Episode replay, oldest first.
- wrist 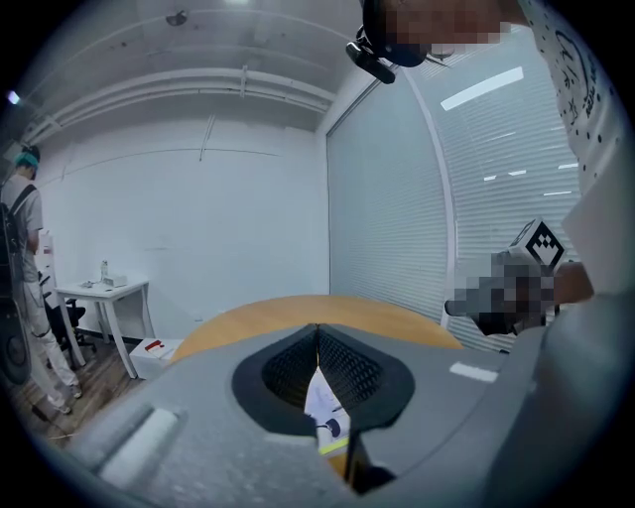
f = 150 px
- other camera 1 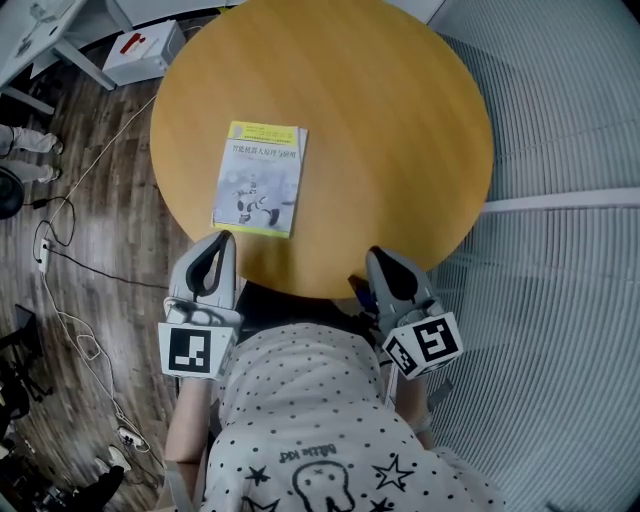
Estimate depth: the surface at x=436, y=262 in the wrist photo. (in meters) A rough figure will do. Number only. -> 0.6
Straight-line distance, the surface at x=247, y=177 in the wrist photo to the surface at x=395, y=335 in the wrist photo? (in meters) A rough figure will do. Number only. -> 1.9
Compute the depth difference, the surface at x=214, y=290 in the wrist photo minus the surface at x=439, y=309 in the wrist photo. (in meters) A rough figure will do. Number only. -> 0.8
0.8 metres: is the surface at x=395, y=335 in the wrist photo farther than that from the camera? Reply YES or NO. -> NO.
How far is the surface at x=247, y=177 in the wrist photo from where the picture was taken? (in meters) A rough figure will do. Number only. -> 1.5
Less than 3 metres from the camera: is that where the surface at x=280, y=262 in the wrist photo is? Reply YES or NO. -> YES.
